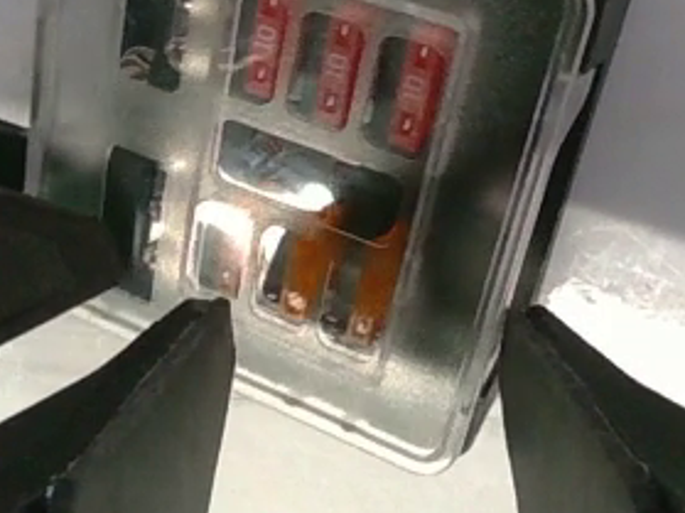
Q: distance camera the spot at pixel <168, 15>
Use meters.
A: The camera is 0.149 m from the spot at pixel <168, 15>.
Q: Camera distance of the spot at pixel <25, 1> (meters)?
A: Approximately 0.206 m.
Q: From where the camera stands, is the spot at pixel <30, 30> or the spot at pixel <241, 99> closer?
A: It looks like the spot at pixel <241, 99> is nearer.
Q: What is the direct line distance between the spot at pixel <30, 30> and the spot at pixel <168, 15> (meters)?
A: Estimated: 0.072 m.
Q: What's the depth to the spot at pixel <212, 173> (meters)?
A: It's roughly 0.156 m from the lens.
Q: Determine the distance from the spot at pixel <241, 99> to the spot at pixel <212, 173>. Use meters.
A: approx 0.014 m
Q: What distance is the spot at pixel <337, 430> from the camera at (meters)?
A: The spot at pixel <337, 430> sits about 0.164 m away.
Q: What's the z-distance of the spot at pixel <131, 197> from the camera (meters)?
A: Roughly 0.165 m.
